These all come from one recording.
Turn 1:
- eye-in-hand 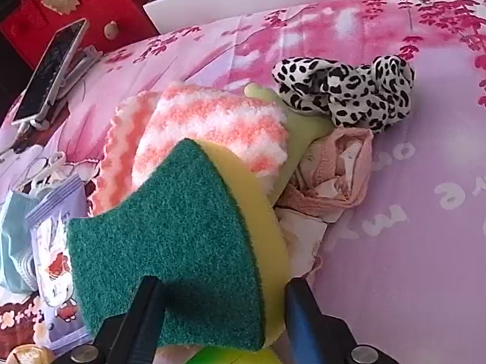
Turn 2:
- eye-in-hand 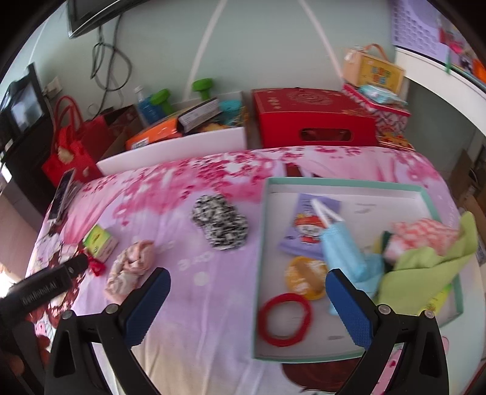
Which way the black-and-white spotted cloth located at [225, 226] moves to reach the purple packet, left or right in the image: right.
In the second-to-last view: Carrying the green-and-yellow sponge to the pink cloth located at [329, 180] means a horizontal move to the right in the frame.
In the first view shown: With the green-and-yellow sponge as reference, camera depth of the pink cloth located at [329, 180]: farther.
